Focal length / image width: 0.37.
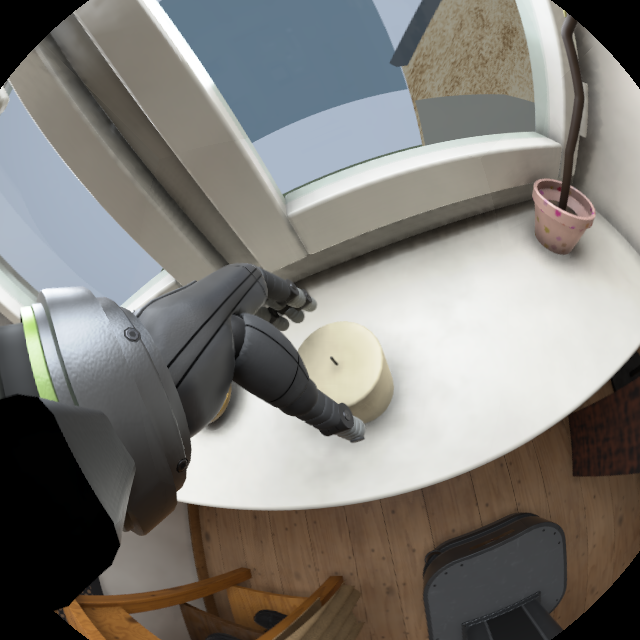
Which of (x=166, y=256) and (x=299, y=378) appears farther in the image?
(x=166, y=256)

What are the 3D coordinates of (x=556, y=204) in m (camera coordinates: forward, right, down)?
(0.172, 0.309, -0.151)

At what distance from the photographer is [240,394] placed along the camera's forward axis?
10.45 inches

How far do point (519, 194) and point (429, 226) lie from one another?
0.587 feet

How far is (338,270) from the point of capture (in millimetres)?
313

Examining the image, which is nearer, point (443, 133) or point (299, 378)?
point (299, 378)

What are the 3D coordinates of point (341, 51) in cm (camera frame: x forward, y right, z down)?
(443.3, 75.5, -942.3)

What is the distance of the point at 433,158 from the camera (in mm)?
190

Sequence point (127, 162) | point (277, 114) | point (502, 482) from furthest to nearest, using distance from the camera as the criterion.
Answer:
point (277, 114), point (502, 482), point (127, 162)

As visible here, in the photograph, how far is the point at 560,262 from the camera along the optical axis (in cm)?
18.2

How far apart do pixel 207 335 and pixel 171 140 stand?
0.643ft

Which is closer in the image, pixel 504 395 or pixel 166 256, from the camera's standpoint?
pixel 504 395

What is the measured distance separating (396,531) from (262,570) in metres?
0.638

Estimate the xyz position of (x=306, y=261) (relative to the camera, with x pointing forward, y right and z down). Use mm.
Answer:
(306, -18, -77)

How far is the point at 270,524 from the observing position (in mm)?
749

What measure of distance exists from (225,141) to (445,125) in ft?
10.961

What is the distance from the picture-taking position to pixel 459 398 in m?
0.175

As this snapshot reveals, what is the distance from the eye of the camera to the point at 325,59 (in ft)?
15.391

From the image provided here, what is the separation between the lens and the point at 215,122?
0.132 metres

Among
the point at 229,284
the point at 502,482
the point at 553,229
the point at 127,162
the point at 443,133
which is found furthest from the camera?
the point at 443,133

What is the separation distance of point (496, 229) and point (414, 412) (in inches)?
10.50

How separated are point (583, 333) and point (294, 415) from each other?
29.0 cm

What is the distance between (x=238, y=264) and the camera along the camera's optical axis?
0.106 m
